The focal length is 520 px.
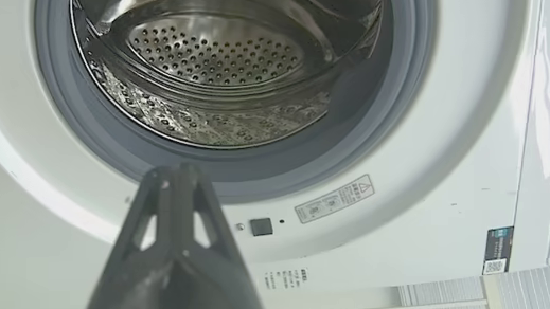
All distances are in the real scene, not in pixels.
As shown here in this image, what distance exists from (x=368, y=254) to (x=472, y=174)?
0.438 feet

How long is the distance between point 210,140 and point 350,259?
0.653 ft

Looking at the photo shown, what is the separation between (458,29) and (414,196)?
0.554 feet

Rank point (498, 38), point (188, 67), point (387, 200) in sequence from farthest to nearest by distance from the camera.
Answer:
point (188, 67) > point (387, 200) > point (498, 38)

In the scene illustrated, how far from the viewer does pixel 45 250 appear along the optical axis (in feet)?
1.829

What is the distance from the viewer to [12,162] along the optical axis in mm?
494

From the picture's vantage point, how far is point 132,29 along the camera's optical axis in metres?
0.833

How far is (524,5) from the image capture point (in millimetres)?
444

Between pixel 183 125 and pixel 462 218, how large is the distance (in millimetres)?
301

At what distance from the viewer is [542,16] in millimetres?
450

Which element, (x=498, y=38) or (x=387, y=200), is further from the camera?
(x=387, y=200)

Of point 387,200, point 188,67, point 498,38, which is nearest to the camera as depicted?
point 498,38

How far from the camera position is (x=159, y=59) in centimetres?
86.2

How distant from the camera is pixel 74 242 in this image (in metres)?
0.554

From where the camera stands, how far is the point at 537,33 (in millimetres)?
458

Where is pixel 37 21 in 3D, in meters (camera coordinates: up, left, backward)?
(0.118, 0.209, -0.431)

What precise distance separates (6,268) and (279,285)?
0.319 m

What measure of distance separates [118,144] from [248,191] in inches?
5.66

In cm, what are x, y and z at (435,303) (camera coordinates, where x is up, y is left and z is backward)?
(-54.0, -56.7, -201.5)

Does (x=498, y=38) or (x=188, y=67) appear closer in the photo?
(x=498, y=38)

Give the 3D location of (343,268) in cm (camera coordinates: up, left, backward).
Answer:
(-12.4, -7.2, -59.1)

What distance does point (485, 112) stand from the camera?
0.499 metres
